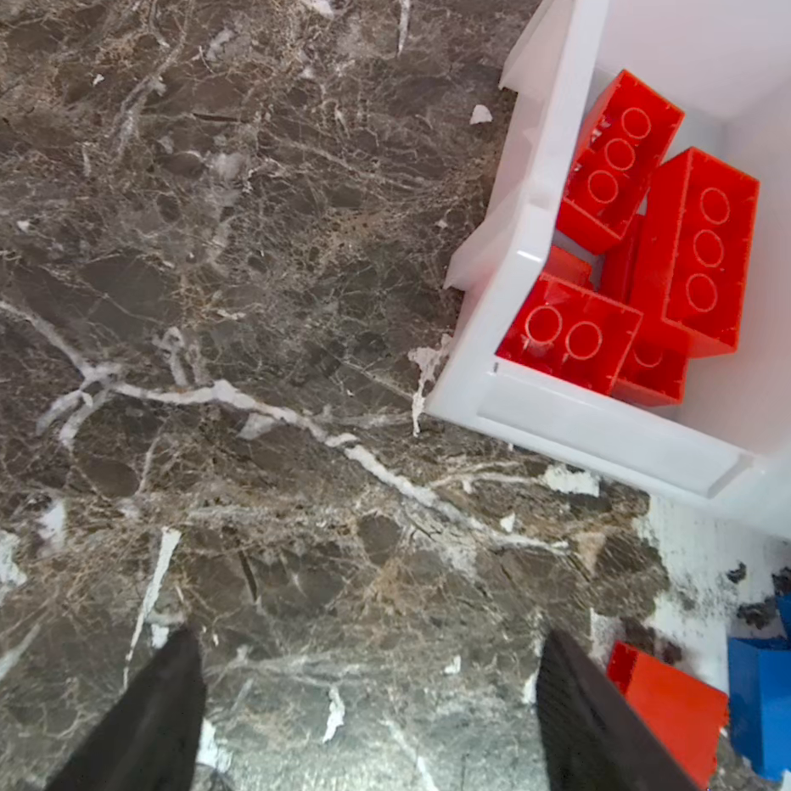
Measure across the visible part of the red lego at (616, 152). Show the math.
Actual size ≈ 7.0 cm
Opposite edges: (573, 239), (650, 88)
Apparent size = √((650 − 573)² + (239 − 88)²) = 169 px
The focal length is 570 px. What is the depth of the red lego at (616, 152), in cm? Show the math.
Distance from the camera = focal length × actual size ÷ apparent size = 570 × 7.0 ÷ 169 = 23.6 cm
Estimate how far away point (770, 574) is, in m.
0.237
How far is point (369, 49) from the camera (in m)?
0.248
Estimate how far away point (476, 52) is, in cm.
25.6
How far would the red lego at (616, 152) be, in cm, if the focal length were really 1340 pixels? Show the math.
Distance from the camera = focal length × actual size ÷ apparent size = 1340 × 7.0 ÷ 169 = 55.5 cm
